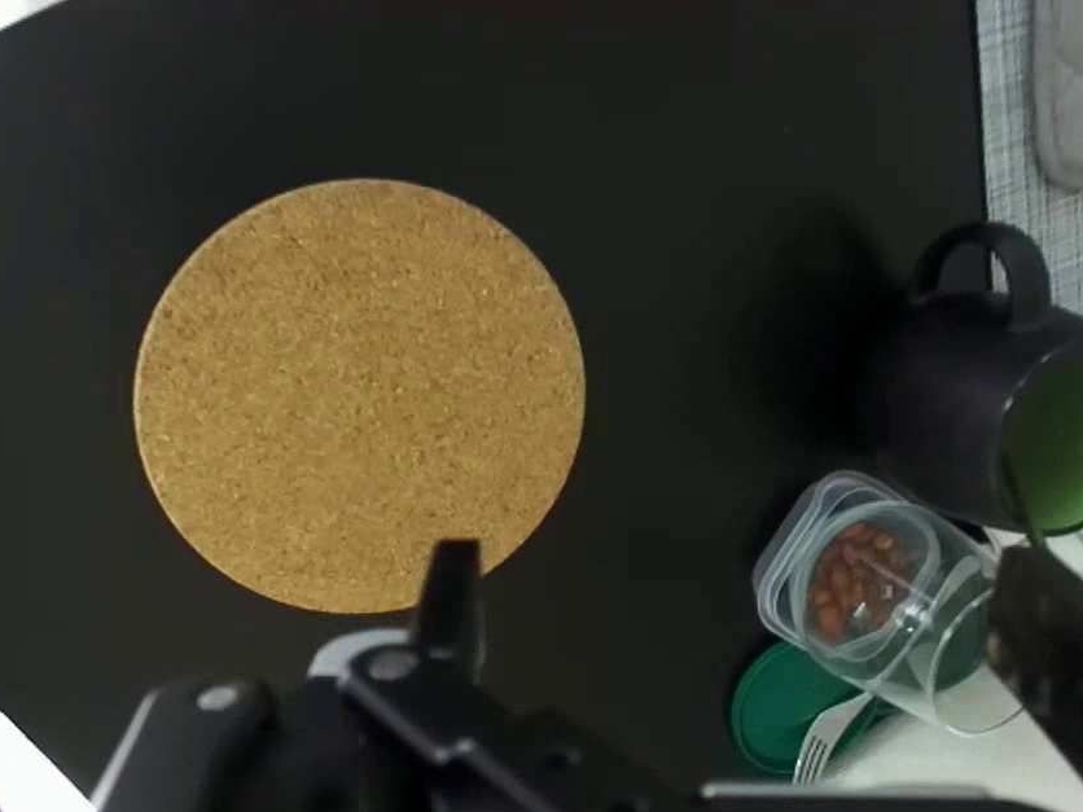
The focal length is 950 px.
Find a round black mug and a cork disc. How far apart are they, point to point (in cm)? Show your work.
Round black mug: at (1008, 403), depth ≈ 37.7 cm
Cork disc: at (364, 373), depth ≈ 38.8 cm
Gap across the image ≈ 25.8 cm
Depth gap = 38.8 - 37.7 = 1.1 cm
Total distance = sqrt(gap across the image^2 + depth gap^2) = sqrt(25.8^2 + 1.1^2) = 25.8 cm
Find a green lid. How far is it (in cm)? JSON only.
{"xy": [789, 690], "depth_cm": 52.6}
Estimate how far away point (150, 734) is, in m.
0.100
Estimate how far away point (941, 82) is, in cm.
44.6
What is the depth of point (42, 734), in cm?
39.8
